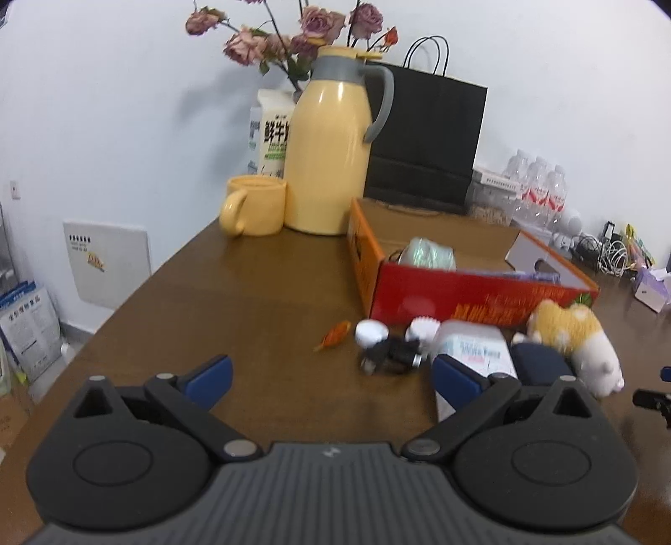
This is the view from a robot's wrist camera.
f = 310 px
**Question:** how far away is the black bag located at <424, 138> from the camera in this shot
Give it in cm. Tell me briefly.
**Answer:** Approximately 56.4 cm.

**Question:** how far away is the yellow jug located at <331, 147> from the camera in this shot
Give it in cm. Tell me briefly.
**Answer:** Approximately 44.7 cm.

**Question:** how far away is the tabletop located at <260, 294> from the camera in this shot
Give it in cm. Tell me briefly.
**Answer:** Approximately 33.7 cm.

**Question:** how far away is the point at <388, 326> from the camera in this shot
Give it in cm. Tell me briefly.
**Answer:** Approximately 31.2 cm.

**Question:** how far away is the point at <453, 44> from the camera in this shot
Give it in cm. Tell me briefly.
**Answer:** Approximately 53.9 cm.

